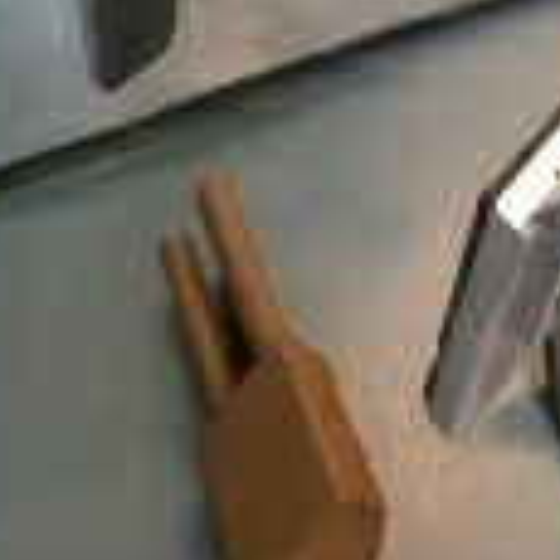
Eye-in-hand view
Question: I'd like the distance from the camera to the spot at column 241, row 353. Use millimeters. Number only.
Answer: 241

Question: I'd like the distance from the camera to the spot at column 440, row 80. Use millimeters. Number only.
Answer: 332

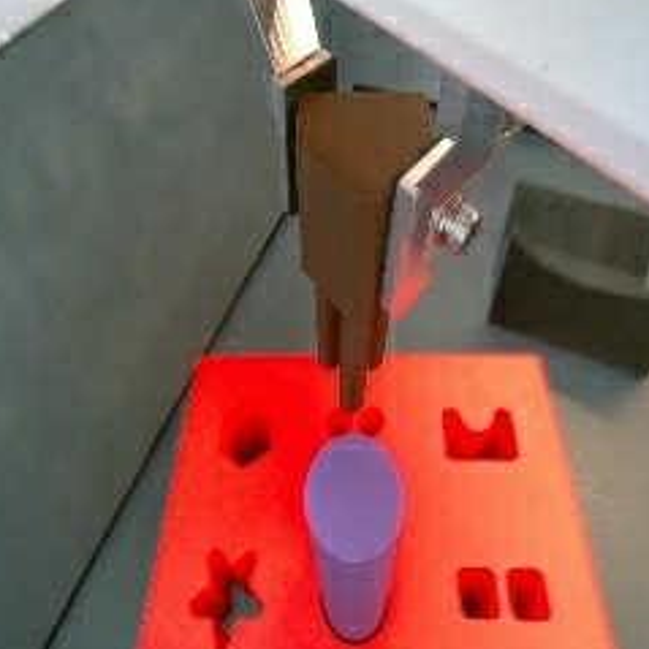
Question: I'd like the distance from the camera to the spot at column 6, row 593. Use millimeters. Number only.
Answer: 246

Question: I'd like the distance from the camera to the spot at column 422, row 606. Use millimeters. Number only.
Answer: 212

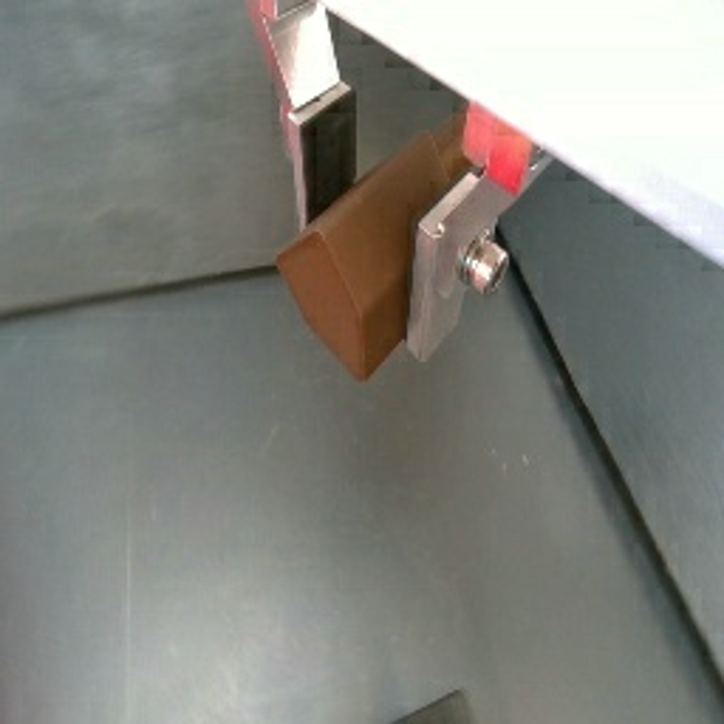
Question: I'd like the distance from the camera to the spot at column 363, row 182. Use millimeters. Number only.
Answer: 118

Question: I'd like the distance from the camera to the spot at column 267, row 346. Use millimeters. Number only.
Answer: 269

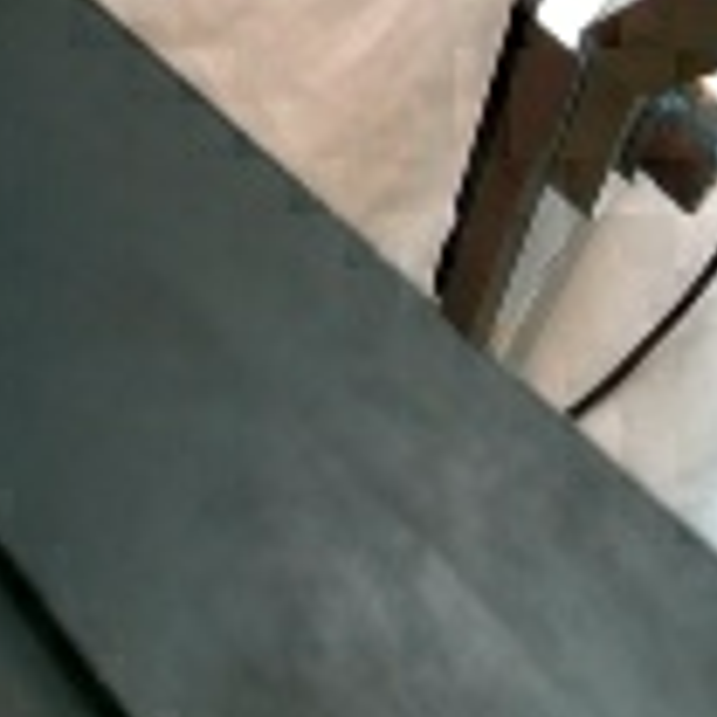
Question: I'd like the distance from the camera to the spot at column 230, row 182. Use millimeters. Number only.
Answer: 511

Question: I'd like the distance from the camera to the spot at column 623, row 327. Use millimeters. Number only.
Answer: 566

